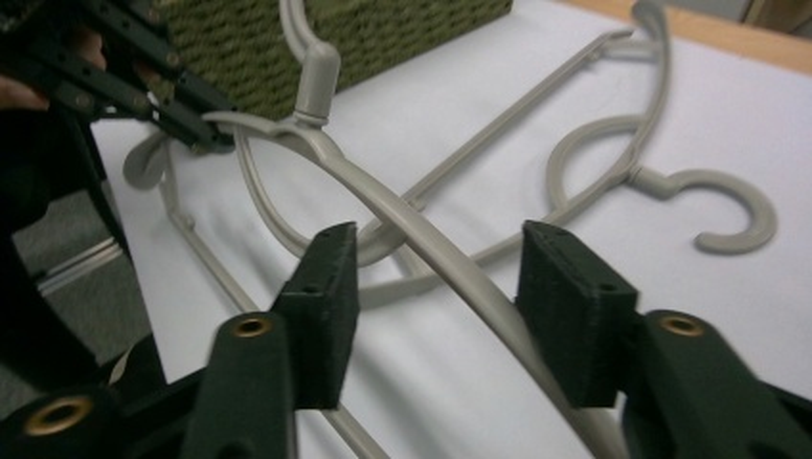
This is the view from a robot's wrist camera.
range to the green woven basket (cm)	33.8
